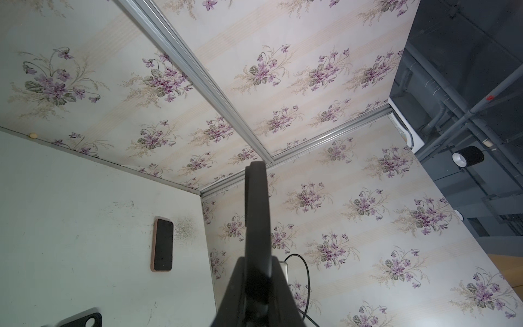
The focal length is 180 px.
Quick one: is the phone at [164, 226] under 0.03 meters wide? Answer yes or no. no
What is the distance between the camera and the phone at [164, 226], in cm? 62.2
